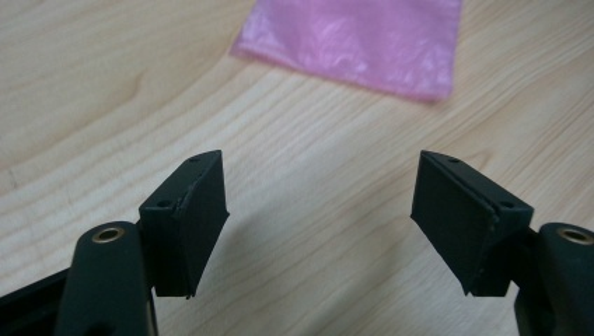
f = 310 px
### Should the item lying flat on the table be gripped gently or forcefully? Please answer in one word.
Gently

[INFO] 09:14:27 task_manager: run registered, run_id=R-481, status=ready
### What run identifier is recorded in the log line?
R-481

### Which is closer to where the photo was taken from, the pink plastic bag at [364, 38] or pixel [80, 224]?
Pixel [80, 224]

### How far back from pixel [16, 105] is pixel [45, 18] along the optical axis? Round it.
3 cm

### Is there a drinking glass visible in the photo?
No, there is not.

### Is pixel [97, 116] nearer to the point the photo was taken from than pixel [322, 310]? Return a boolean.
False

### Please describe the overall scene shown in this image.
The image shows a light wooden surface with visible grain, viewed from a camera mounted near a gripper. Two black gripper fingers extend in from the left and right sides and are held apart. A pink, shiny plastic bag lies flat at the top of the view, partly cut off by the edge of the frame.

